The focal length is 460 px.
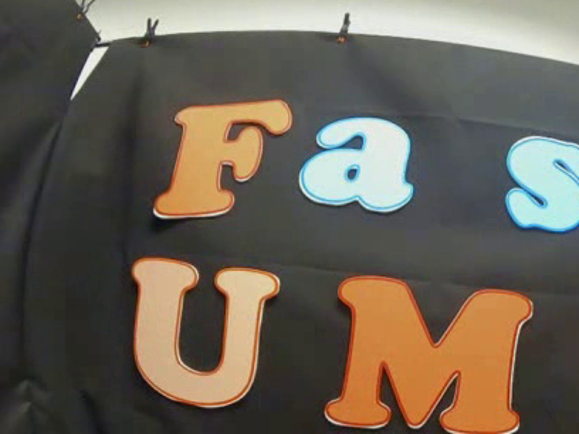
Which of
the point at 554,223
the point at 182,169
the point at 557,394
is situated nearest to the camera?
the point at 557,394

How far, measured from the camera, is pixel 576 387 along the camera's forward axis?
637mm

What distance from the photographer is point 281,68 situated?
1.119 m

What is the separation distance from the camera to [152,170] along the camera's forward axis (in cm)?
102.3

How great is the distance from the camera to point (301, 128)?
100.6 centimetres

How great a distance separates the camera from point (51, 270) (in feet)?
3.020

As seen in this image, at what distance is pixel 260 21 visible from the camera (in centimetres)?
201.2

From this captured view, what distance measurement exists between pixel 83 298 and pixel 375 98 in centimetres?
82.5

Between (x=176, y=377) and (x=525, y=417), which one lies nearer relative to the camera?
(x=525, y=417)

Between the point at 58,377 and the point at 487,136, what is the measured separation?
111.5 centimetres

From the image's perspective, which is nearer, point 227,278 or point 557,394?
point 557,394

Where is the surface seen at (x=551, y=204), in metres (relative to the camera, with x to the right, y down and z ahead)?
(0.519, -0.039, 0.802)

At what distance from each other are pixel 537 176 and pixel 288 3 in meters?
1.732

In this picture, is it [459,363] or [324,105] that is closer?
[459,363]

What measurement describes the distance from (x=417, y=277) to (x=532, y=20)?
188.8 cm

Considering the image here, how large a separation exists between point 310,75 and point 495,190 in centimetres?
55.9

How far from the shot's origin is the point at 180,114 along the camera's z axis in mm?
1082

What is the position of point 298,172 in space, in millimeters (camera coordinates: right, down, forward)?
(17, -106, 950)

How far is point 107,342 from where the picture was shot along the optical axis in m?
0.894

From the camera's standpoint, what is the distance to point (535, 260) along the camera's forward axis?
75.6 centimetres

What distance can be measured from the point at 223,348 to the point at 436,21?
1.880m

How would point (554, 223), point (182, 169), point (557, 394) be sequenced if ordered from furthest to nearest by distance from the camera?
point (182, 169)
point (554, 223)
point (557, 394)

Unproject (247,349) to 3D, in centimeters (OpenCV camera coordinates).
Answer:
(-8.8, 27.5, 81.8)
